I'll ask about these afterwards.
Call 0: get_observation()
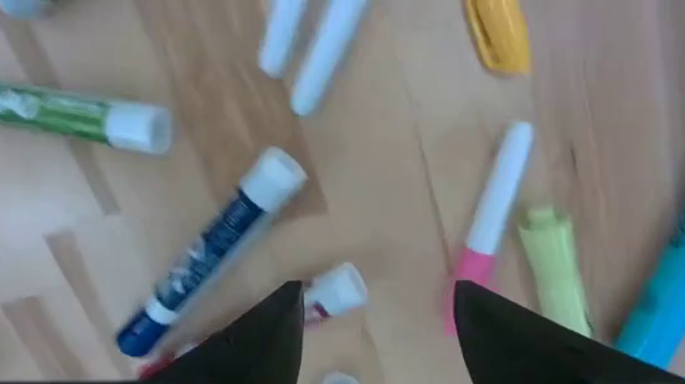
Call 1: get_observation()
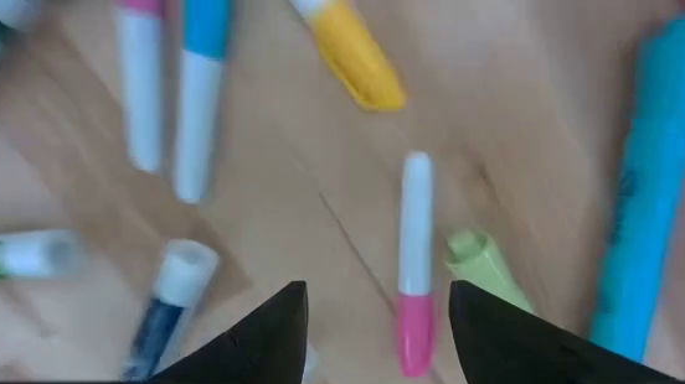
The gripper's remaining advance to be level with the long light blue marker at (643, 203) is 27 mm.
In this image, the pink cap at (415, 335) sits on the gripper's right.
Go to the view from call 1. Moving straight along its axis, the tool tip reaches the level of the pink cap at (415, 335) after 32 mm.
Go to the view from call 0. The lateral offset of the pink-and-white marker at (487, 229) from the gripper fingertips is 46 mm to the right.
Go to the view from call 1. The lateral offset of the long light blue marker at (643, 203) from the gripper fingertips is 87 mm to the right.
